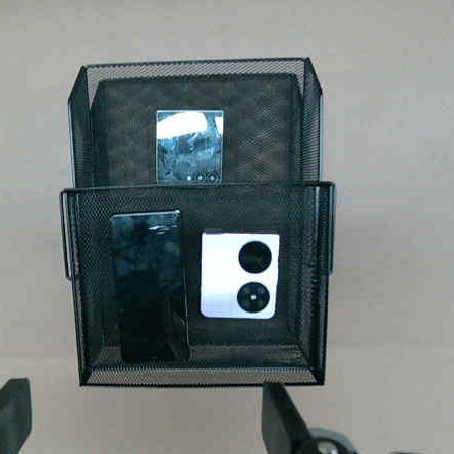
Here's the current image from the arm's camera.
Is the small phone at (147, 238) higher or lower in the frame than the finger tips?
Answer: higher
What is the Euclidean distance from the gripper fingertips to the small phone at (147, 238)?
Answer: 9.4 inches
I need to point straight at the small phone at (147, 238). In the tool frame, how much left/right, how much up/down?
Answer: left: 0.6 inches; up: 1.6 inches
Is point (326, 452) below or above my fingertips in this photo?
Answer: below
